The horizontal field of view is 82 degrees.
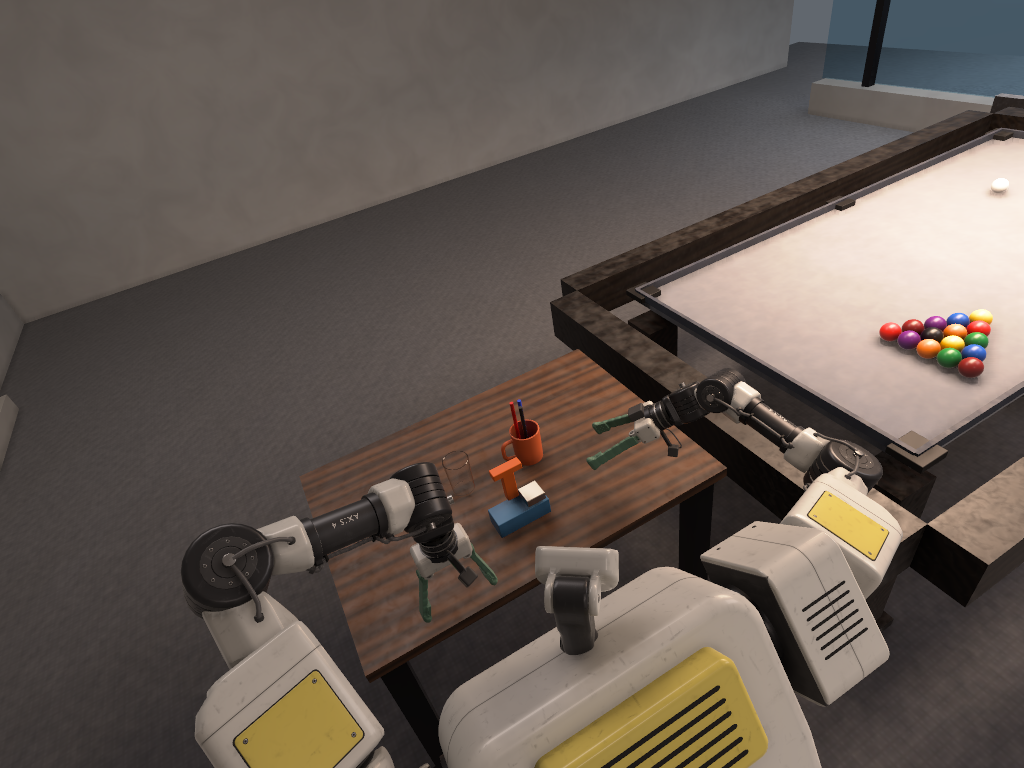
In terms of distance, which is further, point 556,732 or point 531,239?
point 531,239

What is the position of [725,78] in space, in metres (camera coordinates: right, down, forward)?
(2.511, -3.594, 6.964)

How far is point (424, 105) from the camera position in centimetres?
552.7

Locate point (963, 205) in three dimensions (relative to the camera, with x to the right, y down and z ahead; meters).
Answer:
(1.767, -0.698, 2.317)

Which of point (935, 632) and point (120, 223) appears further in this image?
point (120, 223)

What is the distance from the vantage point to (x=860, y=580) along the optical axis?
0.86 metres

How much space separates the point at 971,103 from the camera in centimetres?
455.0

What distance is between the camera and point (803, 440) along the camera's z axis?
1.12 meters

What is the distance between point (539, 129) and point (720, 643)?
6.24m

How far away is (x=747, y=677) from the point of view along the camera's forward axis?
27.34 inches

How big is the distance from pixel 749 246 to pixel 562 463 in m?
1.33

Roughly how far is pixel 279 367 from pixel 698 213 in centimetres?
317.7

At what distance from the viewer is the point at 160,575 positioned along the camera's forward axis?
2.53 m

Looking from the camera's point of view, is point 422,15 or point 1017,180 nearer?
point 1017,180

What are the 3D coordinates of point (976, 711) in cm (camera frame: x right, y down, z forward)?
(129.9, 91.6, 165.5)

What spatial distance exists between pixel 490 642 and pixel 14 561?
2.33 metres

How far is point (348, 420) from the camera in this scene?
315.9 centimetres

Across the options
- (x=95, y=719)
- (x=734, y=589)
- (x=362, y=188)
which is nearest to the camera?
(x=734, y=589)

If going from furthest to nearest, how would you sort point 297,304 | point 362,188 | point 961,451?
point 362,188 > point 297,304 > point 961,451

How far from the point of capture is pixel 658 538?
2.27 meters

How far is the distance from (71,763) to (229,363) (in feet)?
7.76

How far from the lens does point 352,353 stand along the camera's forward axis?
145.08 inches

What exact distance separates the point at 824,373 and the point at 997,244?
39.12 inches
